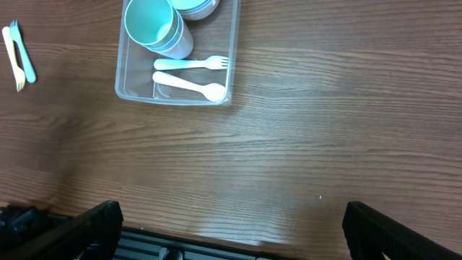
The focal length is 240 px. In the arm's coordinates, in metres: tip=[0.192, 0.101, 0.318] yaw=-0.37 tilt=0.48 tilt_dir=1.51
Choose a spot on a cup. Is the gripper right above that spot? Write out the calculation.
Cup: pixel (156, 28)
Going straight down, the gripper lands at: (259, 154)
Gap right in the picture ≈ -0.167 m
Gap up in the picture ≈ 0.209 m
Picture right, in the arm's axes = (cos(yaw), sin(yaw)) = (cos(-0.37), sin(-0.37)) = (0.932, -0.362)
Picture up, in the arm's axes = (-sin(yaw), cos(yaw)) = (0.362, 0.932)
Move = gap right * picture right + gap up * picture up = -0.167 * (0.932, -0.362) + 0.209 * (0.362, 0.932) = (-0.080, 0.255) m
Target = tip + move = (0.192, 0.101) + (-0.080, 0.255) = (0.112, 0.356) m
Length of the move = sqrt((-0.080)^2 + 0.255^2) = 0.267 m
Lined up (within 0.02 m)? 0.267 >= 0.02, so no
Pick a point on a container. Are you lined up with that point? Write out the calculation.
Container: pixel (214, 31)
Going straight down, the gripper lands at: (259, 154)
Gap right in the picture ≈ -0.087 m
Gap up in the picture ≈ 0.232 m
Picture right, in the arm's axes = (cos(yaw), sin(yaw)) = (cos(-0.37), sin(-0.37)) = (0.932, -0.362)
Picture up, in the arm's axes = (-sin(yaw), cos(yaw)) = (0.362, 0.932)
Move = gap right * picture right + gap up * picture up = -0.087 * (0.932, -0.362) + 0.232 * (0.362, 0.932) = (0.003, 0.248) m
Target = tip + move = (0.192, 0.101) + (0.003, 0.248) = (0.195, 0.349) m
Length of the move = sqrt(0.003^2 + 0.248^2) = 0.248 m
Lined up (within 0.02 m)? 0.248 >= 0.02, so no
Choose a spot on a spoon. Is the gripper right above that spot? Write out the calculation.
Spoon: pixel (212, 90)
Going straight down, the gripper lands at: (259, 154)
Gap right in the picture ≈ -0.084 m
Gap up in the picture ≈ 0.114 m
Picture right, in the arm's axes = (cos(yaw), sin(yaw)) = (cos(-0.37), sin(-0.37)) = (0.932, -0.362)
Picture up, in the arm's axes = (-sin(yaw), cos(yaw)) = (0.362, 0.932)
Move = gap right * picture right + gap up * picture up = -0.084 * (0.932, -0.362) + 0.114 * (0.362, 0.932) = (-0.037, 0.137) m
Target = tip + move = (0.192, 0.101) + (-0.037, 0.137) = (0.155, 0.238) m
Length of the move = sqrt((-0.037)^2 + 0.137^2) = 0.142 m
Lined up (within 0.02 m)? 0.142 >= 0.02, so no
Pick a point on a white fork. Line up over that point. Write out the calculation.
White fork: pixel (215, 62)
Going straight down, the gripper lands at: (259, 154)
Gap right in the picture ≈ -0.078 m
Gap up in the picture ≈ 0.166 m
Picture right, in the arm's axes = (cos(yaw), sin(yaw)) = (cos(-0.37), sin(-0.37)) = (0.932, -0.362)
Picture up, in the arm's axes = (-sin(yaw), cos(yaw)) = (0.362, 0.932)
Move = gap right * picture right + gap up * picture up = -0.078 * (0.932, -0.362) + 0.166 * (0.362, 0.932) = (-0.013, 0.183) m
Target = tip + move = (0.192, 0.101) + (-0.013, 0.183) = (0.179, 0.284) m
Length of the move = sqrt((-0.013)^2 + 0.183^2) = 0.183 m
Lined up to begin with (within 0.02 m)? 0.183 >= 0.02, so no
